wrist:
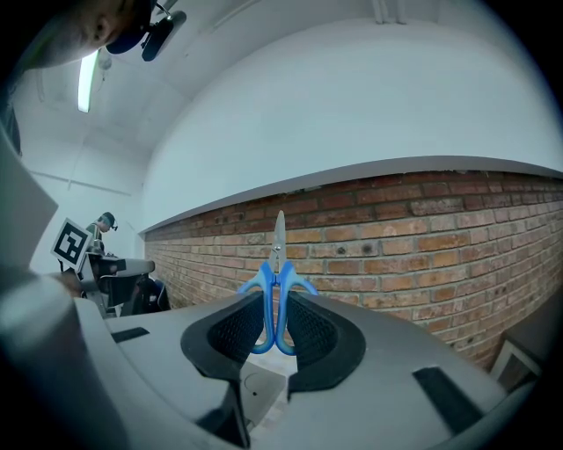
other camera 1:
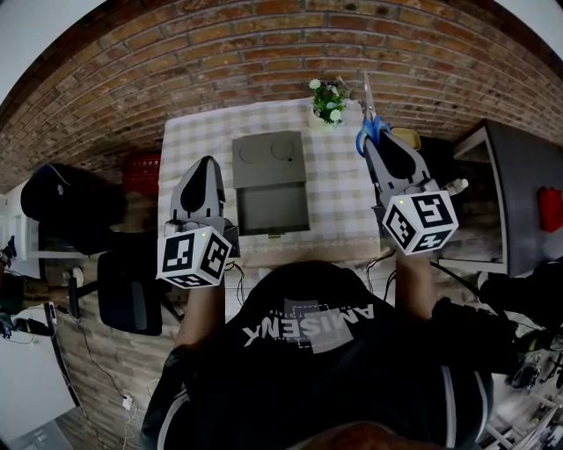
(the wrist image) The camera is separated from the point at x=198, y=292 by 763 millimeters.
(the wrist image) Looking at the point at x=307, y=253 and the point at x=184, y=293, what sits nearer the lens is the point at x=307, y=253.
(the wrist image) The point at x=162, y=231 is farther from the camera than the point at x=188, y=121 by 223 millimeters.
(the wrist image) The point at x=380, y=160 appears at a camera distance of 273 millimeters.
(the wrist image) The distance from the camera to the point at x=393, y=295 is 321 millimeters.
